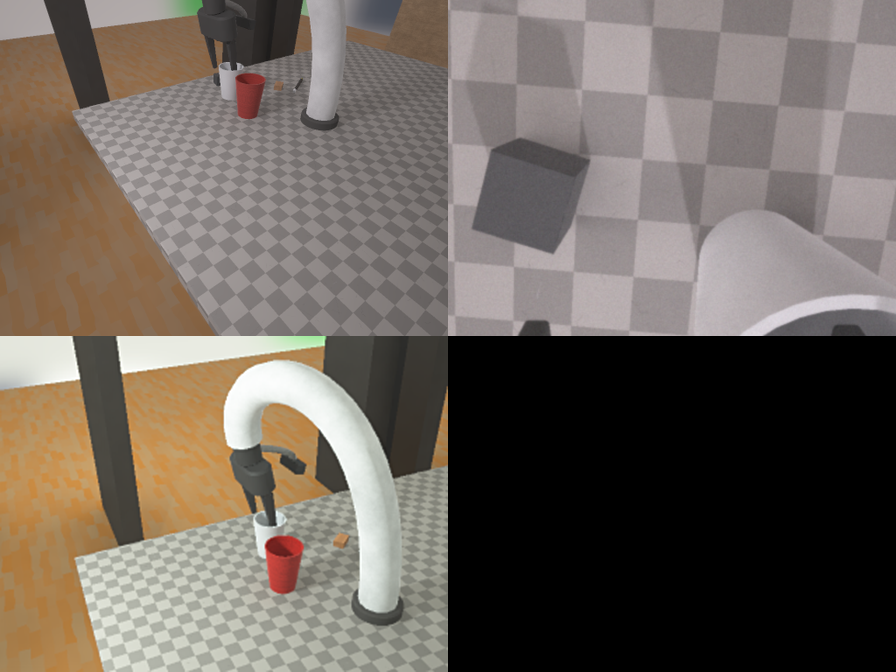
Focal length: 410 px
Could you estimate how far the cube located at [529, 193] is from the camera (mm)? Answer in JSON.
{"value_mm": 135}
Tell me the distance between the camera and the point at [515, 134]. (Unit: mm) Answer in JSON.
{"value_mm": 160}
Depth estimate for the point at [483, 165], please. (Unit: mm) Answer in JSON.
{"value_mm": 162}
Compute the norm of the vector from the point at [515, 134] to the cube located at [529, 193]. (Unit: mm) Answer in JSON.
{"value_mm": 36}
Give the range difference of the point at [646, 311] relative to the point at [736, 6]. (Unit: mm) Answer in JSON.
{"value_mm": 25}
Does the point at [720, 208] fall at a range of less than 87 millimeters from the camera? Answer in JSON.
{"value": false}
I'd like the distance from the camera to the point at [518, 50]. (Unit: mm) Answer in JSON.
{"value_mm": 153}
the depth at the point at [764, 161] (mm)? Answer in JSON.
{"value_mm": 165}
